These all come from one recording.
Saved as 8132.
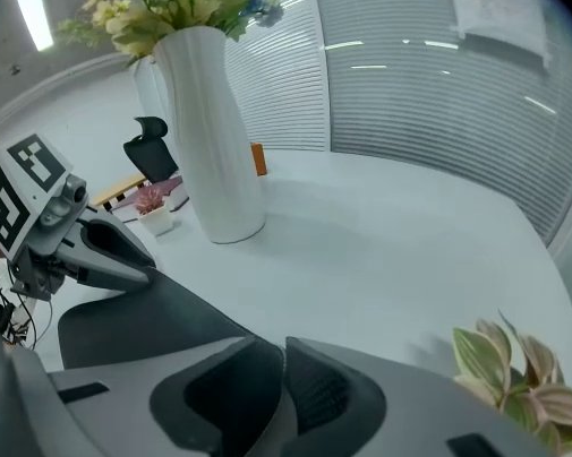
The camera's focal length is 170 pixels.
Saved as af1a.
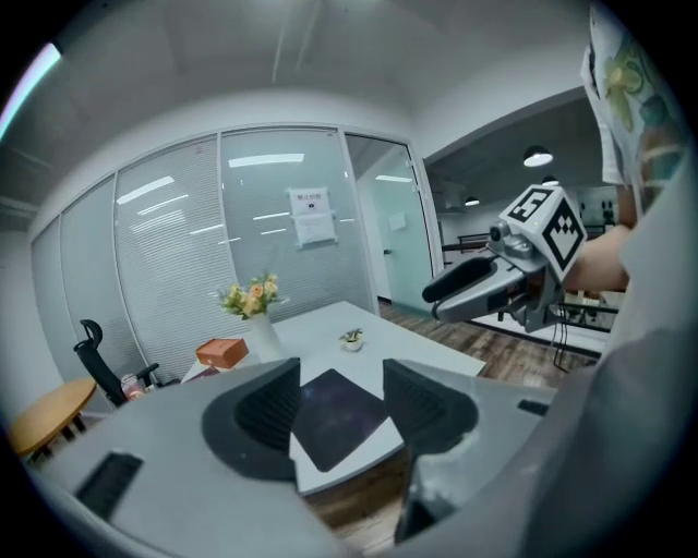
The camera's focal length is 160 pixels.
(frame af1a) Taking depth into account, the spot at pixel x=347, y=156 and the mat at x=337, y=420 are 72.5 in apart.
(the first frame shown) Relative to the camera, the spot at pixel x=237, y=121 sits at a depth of 6.6 in.
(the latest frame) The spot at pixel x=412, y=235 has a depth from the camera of 81.6 in.
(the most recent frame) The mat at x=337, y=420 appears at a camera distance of 12.1 in.
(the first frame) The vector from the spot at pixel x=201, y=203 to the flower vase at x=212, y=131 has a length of 3.2 in.
